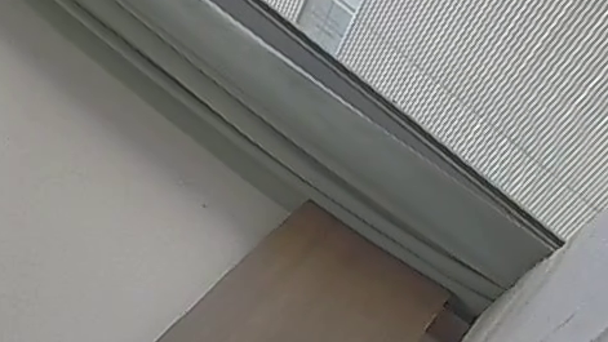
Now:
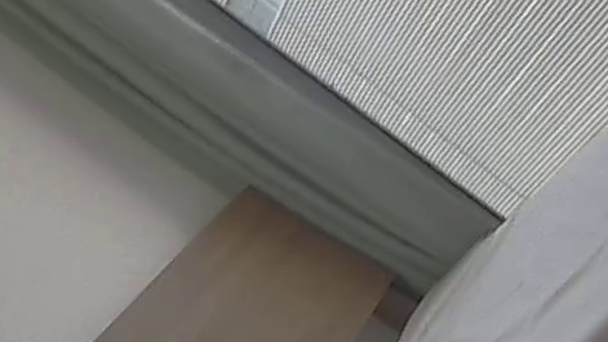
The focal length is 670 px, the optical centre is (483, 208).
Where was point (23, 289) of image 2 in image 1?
[83, 291]
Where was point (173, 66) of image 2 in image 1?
[237, 77]
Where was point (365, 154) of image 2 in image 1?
[426, 170]
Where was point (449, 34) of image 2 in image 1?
[513, 52]
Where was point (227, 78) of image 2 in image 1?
[290, 90]
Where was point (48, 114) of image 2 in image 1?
[116, 119]
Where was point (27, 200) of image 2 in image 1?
[92, 204]
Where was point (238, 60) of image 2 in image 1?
[301, 72]
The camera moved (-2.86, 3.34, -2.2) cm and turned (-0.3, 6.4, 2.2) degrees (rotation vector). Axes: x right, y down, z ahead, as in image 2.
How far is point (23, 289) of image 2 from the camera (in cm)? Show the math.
Same point in image 1: (83, 291)
Lens distortion: too large to triangulate
Depth by eye: about 110.0 cm
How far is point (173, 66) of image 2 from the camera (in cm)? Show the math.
Same point in image 1: (237, 77)
Lens distortion: too large to triangulate
Depth by eye: about 128.0 cm
